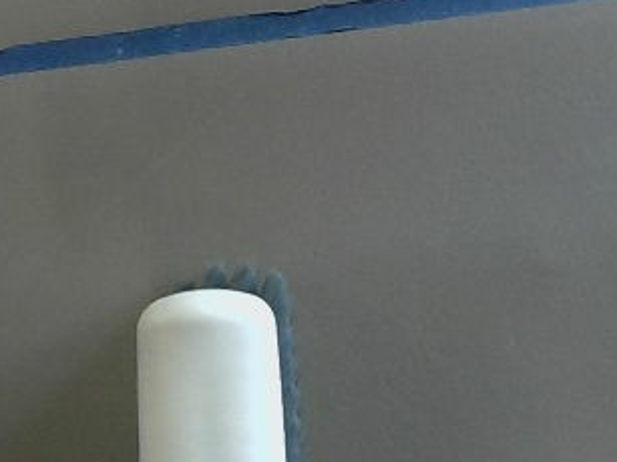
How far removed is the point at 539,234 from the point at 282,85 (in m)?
0.10

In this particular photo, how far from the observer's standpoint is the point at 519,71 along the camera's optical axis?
0.31 m

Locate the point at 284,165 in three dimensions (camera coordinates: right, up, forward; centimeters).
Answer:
(-0.8, 2.2, 31.2)

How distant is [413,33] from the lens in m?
0.31

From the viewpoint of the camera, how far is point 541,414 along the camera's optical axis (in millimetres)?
304

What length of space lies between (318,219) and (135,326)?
0.07 meters

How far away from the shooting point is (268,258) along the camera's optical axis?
0.31 meters

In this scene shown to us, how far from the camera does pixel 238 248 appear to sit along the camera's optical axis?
1.028ft

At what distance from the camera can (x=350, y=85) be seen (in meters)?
0.31

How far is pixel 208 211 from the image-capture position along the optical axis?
31.5 cm

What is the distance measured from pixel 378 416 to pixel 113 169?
122mm

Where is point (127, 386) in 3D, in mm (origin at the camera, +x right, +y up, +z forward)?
(-61, -52, 316)

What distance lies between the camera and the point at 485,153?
12.07 inches

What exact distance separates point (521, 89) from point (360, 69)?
0.176 feet

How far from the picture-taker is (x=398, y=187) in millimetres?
309

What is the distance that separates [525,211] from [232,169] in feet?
0.32

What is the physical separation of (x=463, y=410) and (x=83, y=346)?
5.05 inches

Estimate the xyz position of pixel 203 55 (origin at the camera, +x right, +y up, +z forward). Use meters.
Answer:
(-0.036, 0.060, 0.316)
